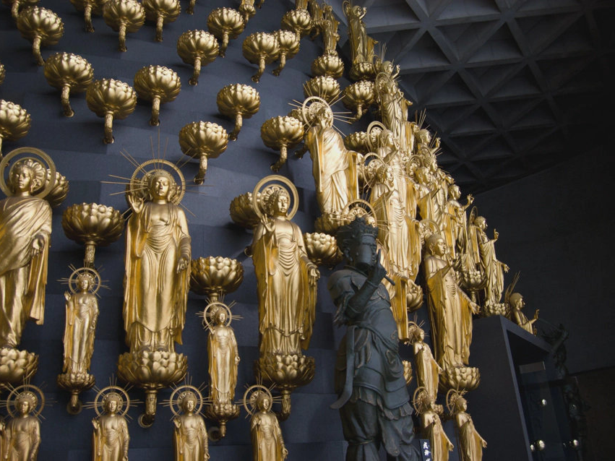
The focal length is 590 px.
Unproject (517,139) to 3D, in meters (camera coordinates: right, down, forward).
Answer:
(5.01, -2.16, 14.07)

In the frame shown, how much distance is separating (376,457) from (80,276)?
281 cm

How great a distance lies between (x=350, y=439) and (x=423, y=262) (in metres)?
3.61

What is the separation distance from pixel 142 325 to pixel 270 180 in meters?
2.02

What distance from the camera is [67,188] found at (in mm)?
5506

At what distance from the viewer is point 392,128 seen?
8103 mm

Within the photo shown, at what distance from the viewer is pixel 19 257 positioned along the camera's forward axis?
4.77 m

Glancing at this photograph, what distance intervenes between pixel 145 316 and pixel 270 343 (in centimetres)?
115

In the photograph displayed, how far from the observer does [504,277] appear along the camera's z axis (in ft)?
46.8

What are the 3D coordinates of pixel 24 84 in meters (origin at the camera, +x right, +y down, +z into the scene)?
(-2.97, -1.54, 6.18)

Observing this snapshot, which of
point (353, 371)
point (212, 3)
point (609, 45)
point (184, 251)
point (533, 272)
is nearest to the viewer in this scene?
point (353, 371)

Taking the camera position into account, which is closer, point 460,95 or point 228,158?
point 228,158

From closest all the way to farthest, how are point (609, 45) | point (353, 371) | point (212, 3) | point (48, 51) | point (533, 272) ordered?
1. point (353, 371)
2. point (48, 51)
3. point (212, 3)
4. point (609, 45)
5. point (533, 272)

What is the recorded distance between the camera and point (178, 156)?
627 centimetres

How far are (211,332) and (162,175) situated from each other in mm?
1528

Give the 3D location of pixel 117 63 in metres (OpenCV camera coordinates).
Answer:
(-2.14, -1.87, 6.61)

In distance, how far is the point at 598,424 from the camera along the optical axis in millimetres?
11985

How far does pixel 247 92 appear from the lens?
6511 mm

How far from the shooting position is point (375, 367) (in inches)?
163

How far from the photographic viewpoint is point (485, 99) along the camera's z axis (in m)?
12.7

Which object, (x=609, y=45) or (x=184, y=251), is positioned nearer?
(x=184, y=251)

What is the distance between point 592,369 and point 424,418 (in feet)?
24.0

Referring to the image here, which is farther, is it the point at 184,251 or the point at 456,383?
the point at 456,383
